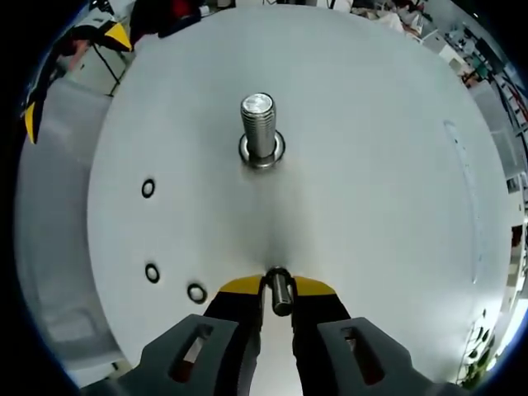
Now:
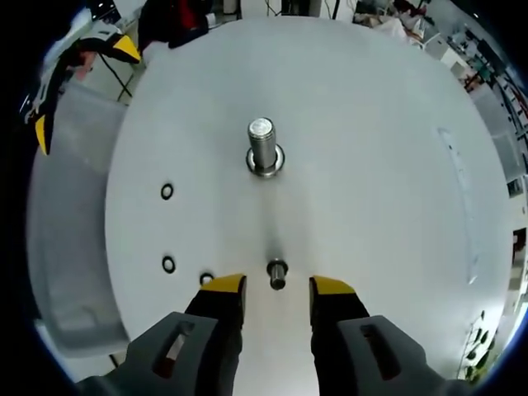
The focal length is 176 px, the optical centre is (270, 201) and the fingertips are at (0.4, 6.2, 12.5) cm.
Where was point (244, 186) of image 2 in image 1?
[237, 180]
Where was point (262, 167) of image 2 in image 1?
[259, 156]
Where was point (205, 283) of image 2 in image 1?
[194, 294]
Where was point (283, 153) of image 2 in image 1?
[283, 140]
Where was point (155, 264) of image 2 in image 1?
[138, 272]
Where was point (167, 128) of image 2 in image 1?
[152, 117]
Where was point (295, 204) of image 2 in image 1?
[298, 200]
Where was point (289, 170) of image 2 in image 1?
[289, 160]
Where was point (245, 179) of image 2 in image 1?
[238, 172]
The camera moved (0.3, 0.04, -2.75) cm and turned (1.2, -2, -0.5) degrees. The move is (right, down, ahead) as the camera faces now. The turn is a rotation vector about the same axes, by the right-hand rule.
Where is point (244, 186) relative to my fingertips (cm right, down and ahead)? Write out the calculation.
Same point in image 1: (237, 180)
Lens distortion: small
With the camera's turn undone = (237, 180) rotated by (-1.2, 2, 0.5) degrees = (244, 184)
Disparity in y = 184 - 186 = -2 px, too small to triangulate
Depth: about 17.1 cm
Right of the camera = (x - centre x) * depth / focal length = (244 - 270) * 17.1 / 176 = -2.5 cm
Down from the camera = (y - centre y) * depth / focal length = (186 - 201) * 17.1 / 176 = -1.5 cm
From the fingertips = (right, down, depth) - fingertips = (-2.5, -1.5, 17.1) - (0.4, 6.2, 12.5) = (-2.9, -7.7, 4.6) cm
If I closed now, would that point be between the fingertips? no
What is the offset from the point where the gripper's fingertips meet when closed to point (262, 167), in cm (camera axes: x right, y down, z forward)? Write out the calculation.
Same point in image 1: (259, 156)
Lens distortion: small
With the camera's turn undone = (259, 156) rotated by (-1.2, 2, 0.5) degrees = (266, 160)
Disparity in y = 160 - 167 = -7 px, too small to triangulate
Depth: about 15.4 cm
Right of the camera = (x - centre x) * depth / focal length = (262 - 270) * 15.4 / 176 = -0.7 cm
Down from the camera = (y - centre y) * depth / focal length = (167 - 201) * 15.4 / 176 = -3.0 cm
From the fingertips = (right, down, depth) - fingertips = (-0.7, -3.0, 15.4) - (0.4, 6.2, 12.5) = (-1.1, -9.2, 2.9) cm
If I closed now, would that point be between the fingertips? no
